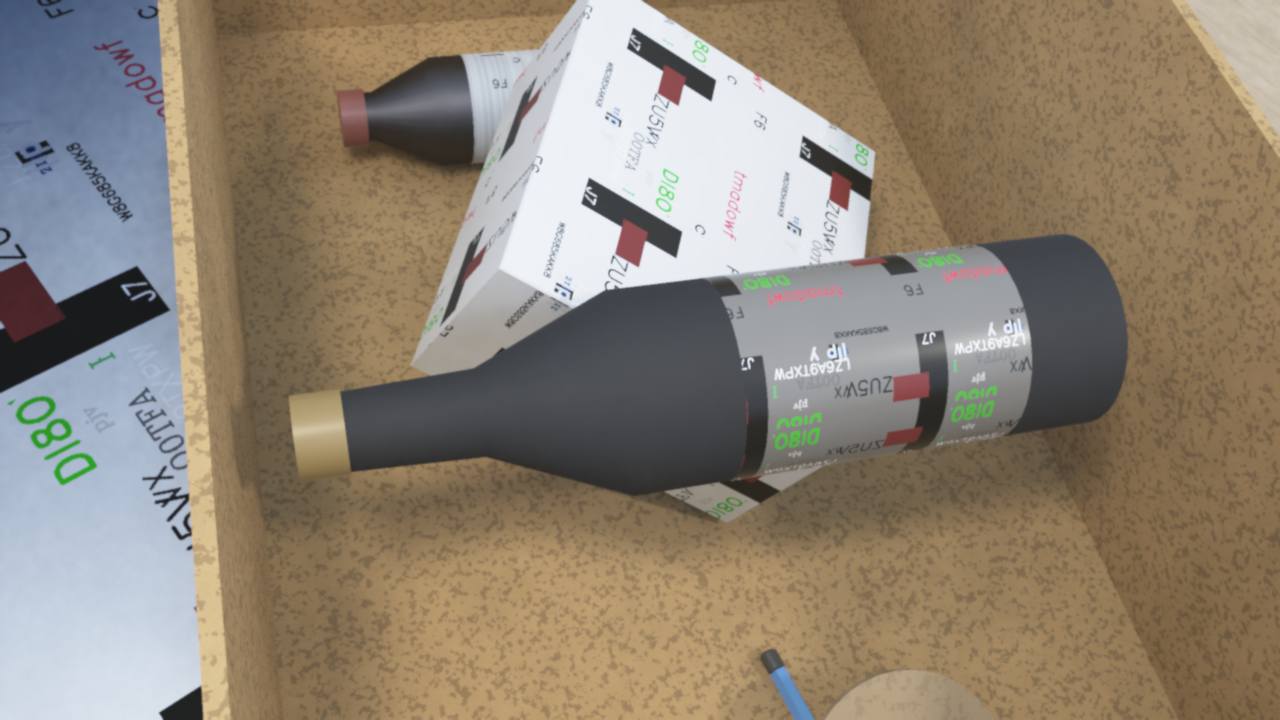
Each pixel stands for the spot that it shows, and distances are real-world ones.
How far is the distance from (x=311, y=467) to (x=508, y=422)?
0.222ft

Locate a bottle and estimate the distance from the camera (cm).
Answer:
[760, 372], 43.9 cm

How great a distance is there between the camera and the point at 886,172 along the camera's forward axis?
75.2cm

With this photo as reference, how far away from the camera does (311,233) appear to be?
0.67 m

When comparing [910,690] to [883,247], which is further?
[883,247]

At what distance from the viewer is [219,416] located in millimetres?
396

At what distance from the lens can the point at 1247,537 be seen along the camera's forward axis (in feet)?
1.71

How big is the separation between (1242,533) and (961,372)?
162mm

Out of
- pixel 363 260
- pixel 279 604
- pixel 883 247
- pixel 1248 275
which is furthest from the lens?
pixel 883 247

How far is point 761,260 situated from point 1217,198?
0.613ft

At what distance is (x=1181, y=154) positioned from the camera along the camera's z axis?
530mm

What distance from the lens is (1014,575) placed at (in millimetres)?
611

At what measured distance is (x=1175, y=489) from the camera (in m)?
0.56

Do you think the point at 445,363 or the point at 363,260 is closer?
the point at 445,363

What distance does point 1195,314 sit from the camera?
53.4cm

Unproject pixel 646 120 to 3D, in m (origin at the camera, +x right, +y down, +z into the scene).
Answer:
(0.003, -0.106, 0.564)

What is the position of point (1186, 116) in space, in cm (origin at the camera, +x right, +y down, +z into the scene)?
(22.5, -10.0, 52.4)

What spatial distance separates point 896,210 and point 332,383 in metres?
0.33
